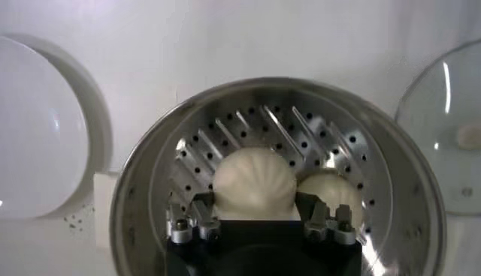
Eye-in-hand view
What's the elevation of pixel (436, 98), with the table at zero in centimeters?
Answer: 0.0 centimetres
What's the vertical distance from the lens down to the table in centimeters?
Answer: 41.3 centimetres
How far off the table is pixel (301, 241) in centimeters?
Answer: 30.0 centimetres
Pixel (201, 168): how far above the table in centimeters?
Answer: 14.5 centimetres
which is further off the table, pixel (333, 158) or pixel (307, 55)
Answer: pixel (333, 158)
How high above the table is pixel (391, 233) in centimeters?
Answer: 15.5 centimetres
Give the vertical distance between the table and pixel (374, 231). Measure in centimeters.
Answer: 14.9 centimetres
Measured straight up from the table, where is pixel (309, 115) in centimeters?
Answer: 14.4 centimetres
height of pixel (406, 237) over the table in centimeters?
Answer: 17.9 centimetres
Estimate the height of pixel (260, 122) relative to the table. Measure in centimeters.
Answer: 14.4 centimetres
